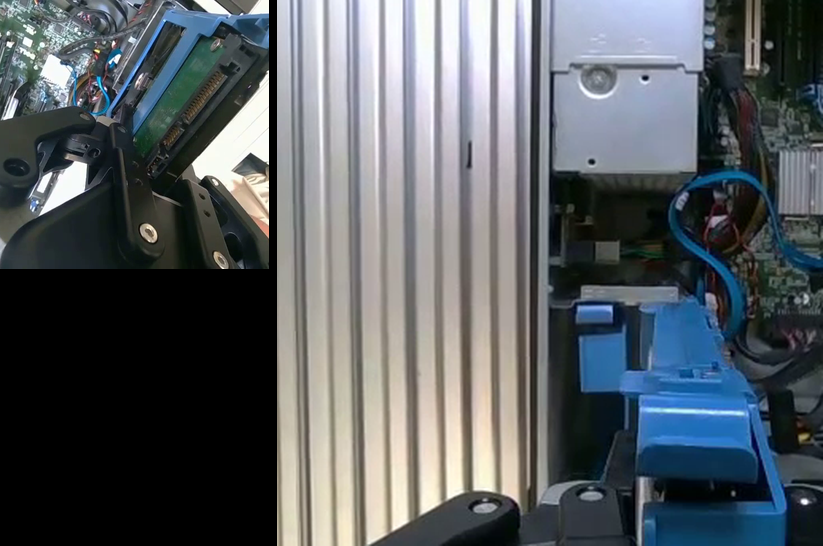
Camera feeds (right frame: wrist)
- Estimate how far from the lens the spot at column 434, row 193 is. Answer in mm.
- ~451 mm.
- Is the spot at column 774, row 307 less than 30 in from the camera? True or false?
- True.
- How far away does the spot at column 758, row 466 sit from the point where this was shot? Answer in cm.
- ~10.9 cm.
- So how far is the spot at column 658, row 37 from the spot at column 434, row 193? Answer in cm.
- ~22.9 cm.
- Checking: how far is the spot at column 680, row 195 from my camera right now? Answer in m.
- ~0.315 m.
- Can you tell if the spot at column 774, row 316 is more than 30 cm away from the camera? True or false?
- True.
